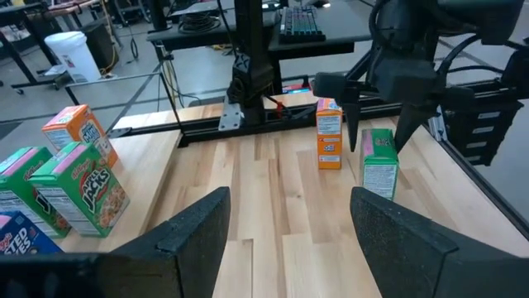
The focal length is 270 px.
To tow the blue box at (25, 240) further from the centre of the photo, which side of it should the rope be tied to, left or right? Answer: left
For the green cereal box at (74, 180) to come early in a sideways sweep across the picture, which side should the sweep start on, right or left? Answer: left
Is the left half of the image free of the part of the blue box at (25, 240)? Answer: no
